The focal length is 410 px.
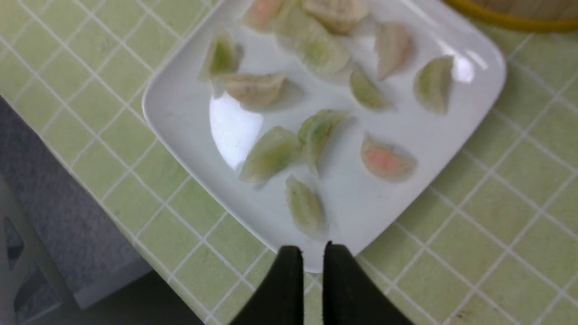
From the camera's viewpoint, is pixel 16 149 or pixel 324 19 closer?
pixel 324 19

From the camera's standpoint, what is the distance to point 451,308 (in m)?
0.316

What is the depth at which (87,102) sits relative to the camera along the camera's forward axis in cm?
39.1

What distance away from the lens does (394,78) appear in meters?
0.342

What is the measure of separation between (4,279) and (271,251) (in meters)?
0.316

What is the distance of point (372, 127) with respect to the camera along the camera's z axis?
340 mm

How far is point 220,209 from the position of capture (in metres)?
0.356

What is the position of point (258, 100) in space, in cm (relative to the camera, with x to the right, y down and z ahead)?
(-3.3, -5.9, 34.5)

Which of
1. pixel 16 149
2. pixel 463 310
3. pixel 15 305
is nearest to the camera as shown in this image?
pixel 463 310

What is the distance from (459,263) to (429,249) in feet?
0.081

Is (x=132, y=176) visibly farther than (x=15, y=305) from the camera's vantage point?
No

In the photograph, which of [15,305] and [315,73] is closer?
[315,73]

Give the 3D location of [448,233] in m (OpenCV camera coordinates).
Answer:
(0.119, 0.050, 0.325)

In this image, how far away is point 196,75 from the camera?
36.4cm

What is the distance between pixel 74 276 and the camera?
3.858 feet

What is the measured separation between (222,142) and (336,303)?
11.10 inches

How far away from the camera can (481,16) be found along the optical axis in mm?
333

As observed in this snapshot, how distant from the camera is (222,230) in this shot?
353 millimetres

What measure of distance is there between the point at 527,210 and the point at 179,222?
0.932 ft

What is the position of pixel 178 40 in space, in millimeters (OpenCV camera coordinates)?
(-111, -121, 385)

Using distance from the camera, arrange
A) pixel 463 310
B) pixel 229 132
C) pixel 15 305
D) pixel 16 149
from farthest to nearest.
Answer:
pixel 16 149
pixel 15 305
pixel 229 132
pixel 463 310

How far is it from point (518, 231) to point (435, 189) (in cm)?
6.8
